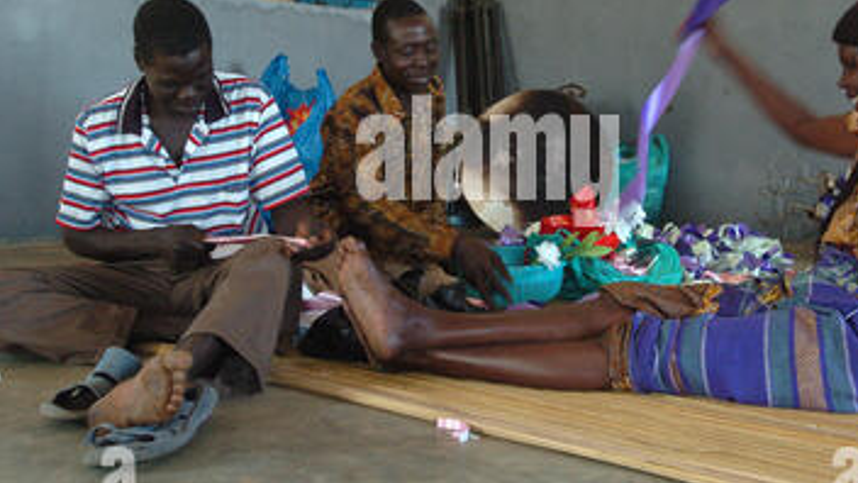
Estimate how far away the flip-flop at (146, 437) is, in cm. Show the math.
Opposite edges: (85, 456), (219, 401)
Real span ≈ 25.3 cm
Span in the image = sqrt((219 - 85)^2 + (456 - 401)^2) = 145 px
Focal length ≈ 1030 px
Distance from the camera = focal length * real span / span in the image = 1030 * 25.3 / 145 = 179.7 cm
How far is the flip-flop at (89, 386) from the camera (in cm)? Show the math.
Opposite edges: (53, 419), (130, 350)
Real span ≈ 20.4 cm
Span in the image = sqrt((130 - 53)^2 + (419 - 350)^2) = 103 px
Distance from the camera = focal length * real span / span in the image = 1030 * 20.4 / 103 = 204.0 cm
